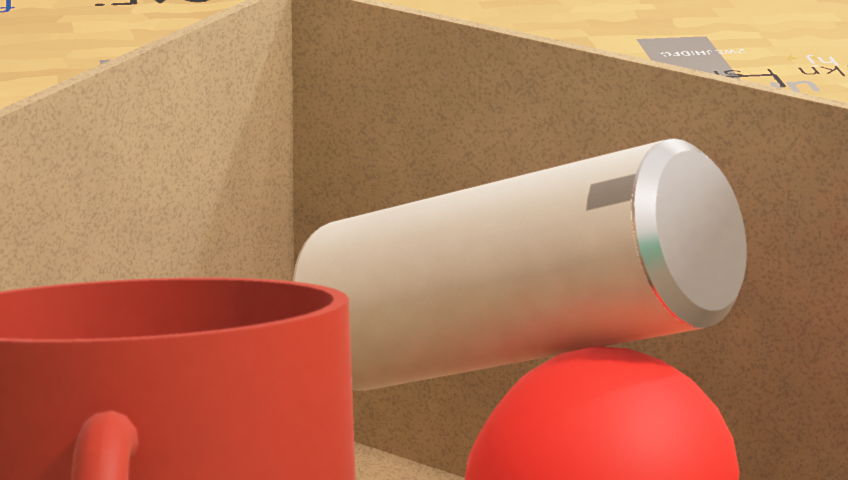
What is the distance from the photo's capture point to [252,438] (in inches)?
17.64

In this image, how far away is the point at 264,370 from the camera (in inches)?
17.66

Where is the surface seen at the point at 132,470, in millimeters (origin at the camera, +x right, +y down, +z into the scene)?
(-55, 43, 440)

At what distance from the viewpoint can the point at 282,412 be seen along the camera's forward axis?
0.45 metres

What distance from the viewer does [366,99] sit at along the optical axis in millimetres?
788

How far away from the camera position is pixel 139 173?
0.74 meters

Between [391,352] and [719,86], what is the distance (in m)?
0.13

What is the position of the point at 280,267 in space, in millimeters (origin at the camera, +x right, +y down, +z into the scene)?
(-51, 10, 824)

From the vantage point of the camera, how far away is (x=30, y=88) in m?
1.18

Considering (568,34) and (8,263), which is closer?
(8,263)

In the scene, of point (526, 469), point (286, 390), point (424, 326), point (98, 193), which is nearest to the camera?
point (286, 390)

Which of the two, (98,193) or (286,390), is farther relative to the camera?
(98,193)

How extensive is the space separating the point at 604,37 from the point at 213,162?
0.52 metres

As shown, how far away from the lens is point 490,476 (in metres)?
0.64

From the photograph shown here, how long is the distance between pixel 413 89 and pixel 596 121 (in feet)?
0.23

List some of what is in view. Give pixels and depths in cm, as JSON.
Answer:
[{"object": "can", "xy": [535, 265], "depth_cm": 64.8}]

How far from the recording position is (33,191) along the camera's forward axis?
69.6 cm

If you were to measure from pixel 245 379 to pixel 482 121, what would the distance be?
33.0cm
